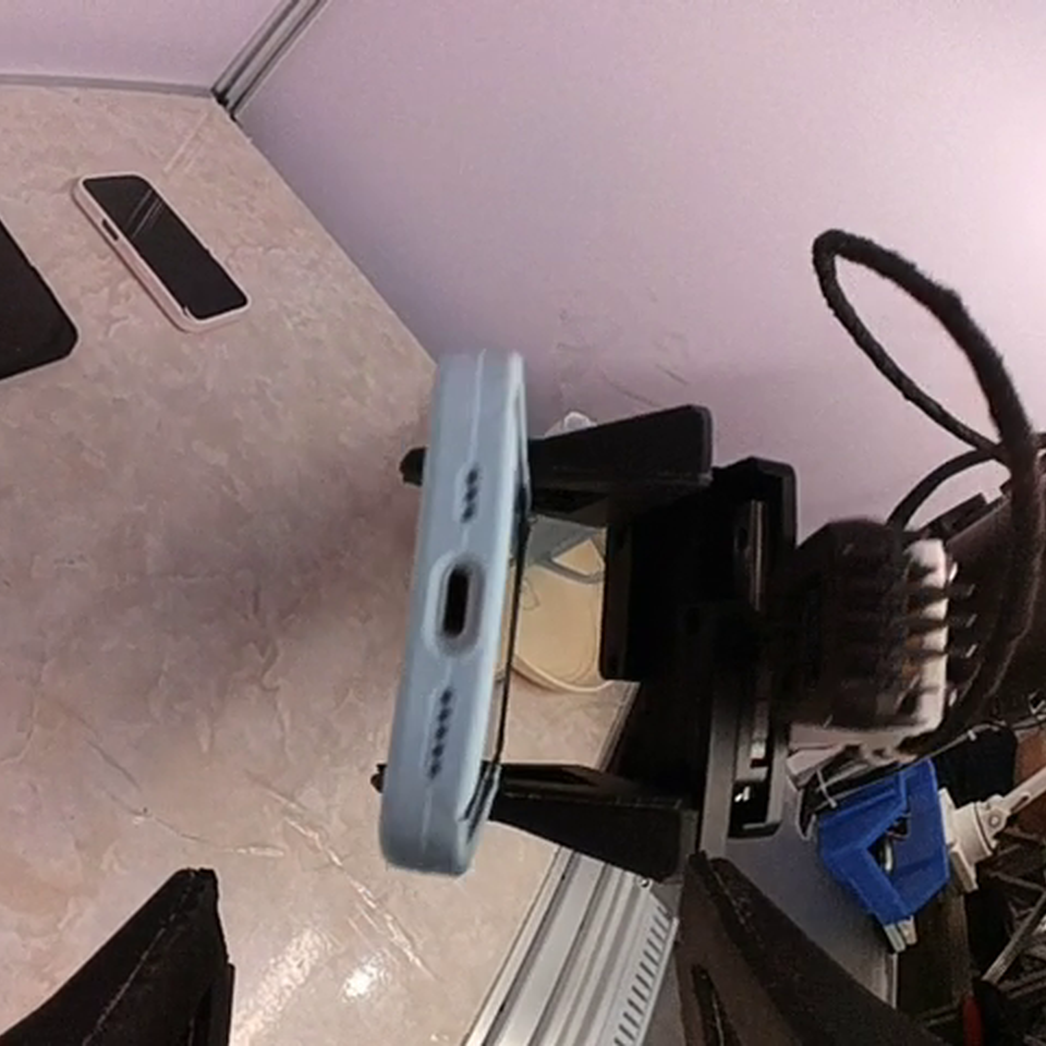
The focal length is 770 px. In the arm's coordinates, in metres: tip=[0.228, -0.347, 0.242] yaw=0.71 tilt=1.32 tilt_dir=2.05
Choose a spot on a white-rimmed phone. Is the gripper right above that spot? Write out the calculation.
White-rimmed phone: pixel (447, 720)
Where the gripper would land: (28, 1000)
Offset right in the image ≈ -0.015 m (measured parallel to the ground, though from here the point appears right of the landing spot)
Offset up in the image ≈ 0.017 m
Image right, in the arm's axes = (cos(yaw), sin(yaw)) = (cos(0.71), sin(0.71)) = (0.758, 0.652)
Image up, in the arm's axes = (-sin(yaw), cos(yaw)) = (-0.652, 0.758)
Move = offset right × image right + offset up × image up = -0.015 × (0.758, 0.652) + 0.017 × (-0.652, 0.758) = (-0.022, 0.003) m
New position = tip + move = (0.228, -0.347) + (-0.022, 0.003) = (0.206, -0.344) m
Length of the move = √((-0.022)² + 0.003²) = 0.022 m
Lined up (within 0.02 m)? 0.022 ≥ 0.02, so no
